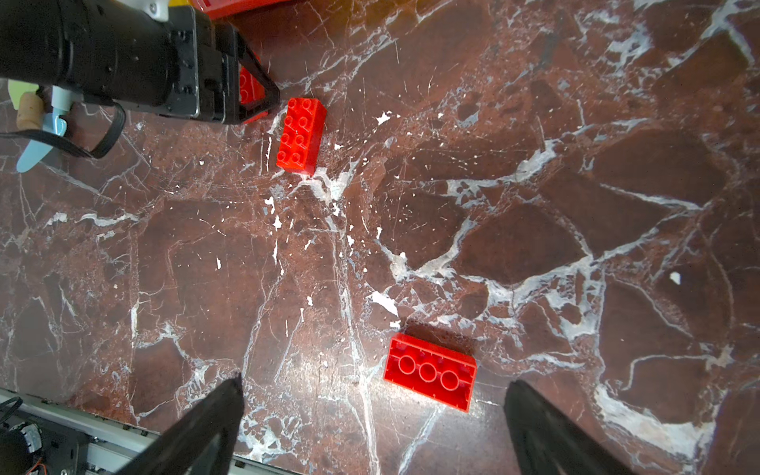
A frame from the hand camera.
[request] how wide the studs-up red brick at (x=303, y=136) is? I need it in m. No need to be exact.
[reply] approximately 0.04 metres
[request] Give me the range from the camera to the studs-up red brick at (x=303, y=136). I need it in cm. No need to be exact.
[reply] approximately 25 centimetres
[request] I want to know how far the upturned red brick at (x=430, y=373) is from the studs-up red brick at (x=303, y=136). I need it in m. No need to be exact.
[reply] approximately 0.22 metres
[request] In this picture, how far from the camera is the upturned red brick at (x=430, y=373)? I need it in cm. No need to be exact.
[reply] approximately 20 centimetres
